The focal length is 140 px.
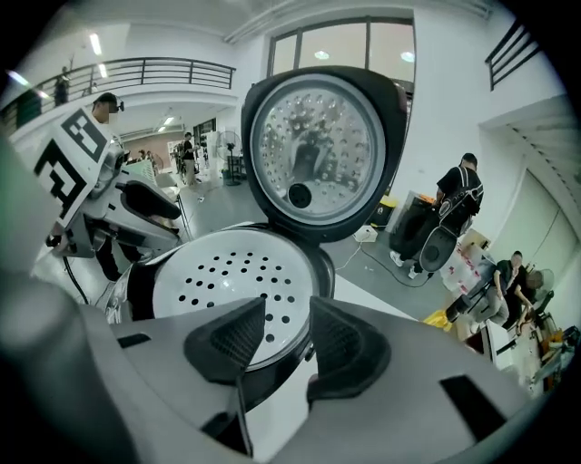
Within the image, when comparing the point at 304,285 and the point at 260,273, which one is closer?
the point at 304,285

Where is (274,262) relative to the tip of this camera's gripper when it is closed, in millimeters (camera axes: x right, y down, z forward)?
(-18, 9, 145)

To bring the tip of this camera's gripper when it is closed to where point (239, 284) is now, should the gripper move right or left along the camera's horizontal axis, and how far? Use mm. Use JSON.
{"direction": "left", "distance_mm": 75}

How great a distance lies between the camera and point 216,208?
2409 mm

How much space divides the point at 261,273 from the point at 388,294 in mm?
1578

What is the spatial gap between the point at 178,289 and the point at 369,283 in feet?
5.326

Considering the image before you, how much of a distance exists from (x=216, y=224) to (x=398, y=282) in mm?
2623

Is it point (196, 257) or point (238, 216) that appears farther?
point (238, 216)

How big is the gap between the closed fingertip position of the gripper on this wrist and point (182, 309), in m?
0.171

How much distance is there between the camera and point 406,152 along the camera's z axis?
1726 mm

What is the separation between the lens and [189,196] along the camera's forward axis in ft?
9.566

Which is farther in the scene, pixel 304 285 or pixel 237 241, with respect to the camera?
pixel 237 241

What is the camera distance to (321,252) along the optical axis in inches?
10.21

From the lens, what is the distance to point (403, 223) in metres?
1.590

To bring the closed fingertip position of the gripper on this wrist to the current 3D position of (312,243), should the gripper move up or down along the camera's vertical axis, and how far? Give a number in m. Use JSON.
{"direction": "up", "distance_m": 0.027}

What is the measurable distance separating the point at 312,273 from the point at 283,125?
24.1cm

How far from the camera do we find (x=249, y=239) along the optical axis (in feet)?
0.891

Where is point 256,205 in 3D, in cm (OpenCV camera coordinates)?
(-61.0, -47.3, 261.4)

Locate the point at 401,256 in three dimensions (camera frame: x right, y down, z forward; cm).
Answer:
(148.5, 34.7, 147.6)

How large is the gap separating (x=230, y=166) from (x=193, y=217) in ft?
7.938

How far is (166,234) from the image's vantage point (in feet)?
0.453

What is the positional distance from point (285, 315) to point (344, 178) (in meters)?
0.210

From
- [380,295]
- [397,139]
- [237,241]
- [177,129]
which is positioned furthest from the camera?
[177,129]

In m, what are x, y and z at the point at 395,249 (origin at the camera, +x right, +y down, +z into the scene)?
(1.631, 0.307, 1.764)

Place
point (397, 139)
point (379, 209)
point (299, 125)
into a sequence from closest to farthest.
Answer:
point (397, 139)
point (299, 125)
point (379, 209)

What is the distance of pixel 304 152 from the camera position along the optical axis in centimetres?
19.5

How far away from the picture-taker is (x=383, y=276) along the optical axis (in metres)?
1.370
